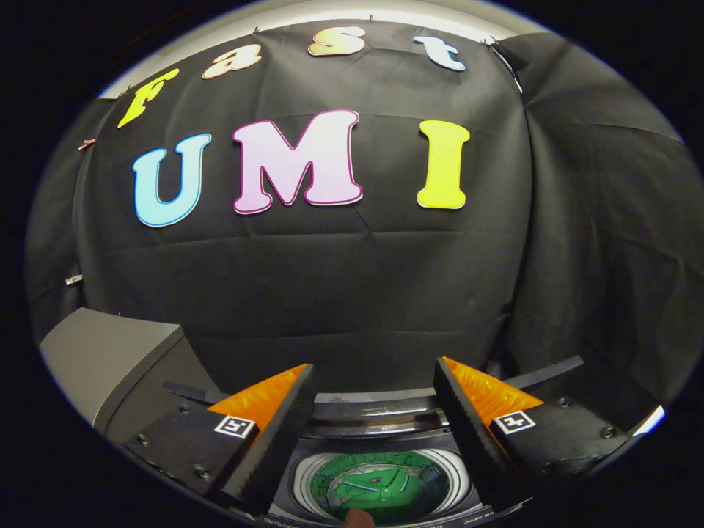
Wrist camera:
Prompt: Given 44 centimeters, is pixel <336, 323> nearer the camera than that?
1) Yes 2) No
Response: 2) No

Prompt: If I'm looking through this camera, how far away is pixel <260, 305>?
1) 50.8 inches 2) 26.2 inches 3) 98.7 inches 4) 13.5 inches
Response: 2) 26.2 inches

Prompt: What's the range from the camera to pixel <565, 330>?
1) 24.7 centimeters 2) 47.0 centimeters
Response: 2) 47.0 centimeters

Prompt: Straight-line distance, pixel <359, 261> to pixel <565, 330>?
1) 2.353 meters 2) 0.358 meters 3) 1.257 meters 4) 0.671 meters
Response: 4) 0.671 meters

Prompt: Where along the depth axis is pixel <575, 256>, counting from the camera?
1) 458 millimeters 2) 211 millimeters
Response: 1) 458 millimeters

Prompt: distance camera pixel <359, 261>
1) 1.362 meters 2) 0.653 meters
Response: 2) 0.653 meters

